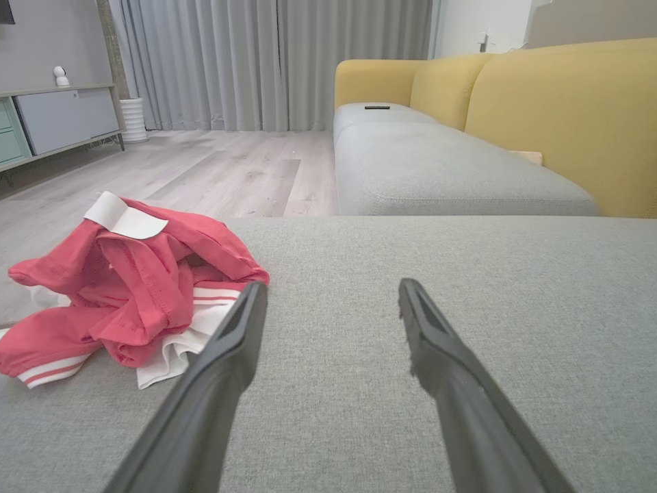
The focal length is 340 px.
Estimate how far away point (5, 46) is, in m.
2.01
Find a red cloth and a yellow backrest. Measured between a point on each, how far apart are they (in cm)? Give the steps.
Red cloth: pixel (129, 279), depth ≈ 25.0 cm
Yellow backrest: pixel (640, 111), depth ≈ 69.4 cm
Offset in the image plane ≈ 89.0 cm
Depth offset = 69.4 − 25.0 = 44.4 cm
Distance = √(offset in the image plane² + depth offset²) = √(89.0² + 44.4²) = 99.5 cm
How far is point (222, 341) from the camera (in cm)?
8.0
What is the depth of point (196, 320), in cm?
26.8
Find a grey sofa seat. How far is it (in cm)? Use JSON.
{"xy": [415, 168], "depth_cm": 82.0}
